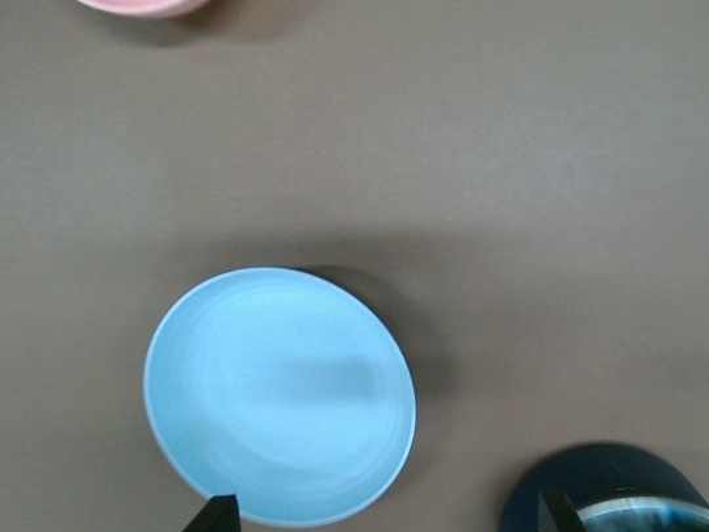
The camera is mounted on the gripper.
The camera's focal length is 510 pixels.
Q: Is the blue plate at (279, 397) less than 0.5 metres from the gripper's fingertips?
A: yes
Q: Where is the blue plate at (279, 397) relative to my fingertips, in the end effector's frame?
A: 0.097 metres left; 0.027 metres down; 0.221 metres forward
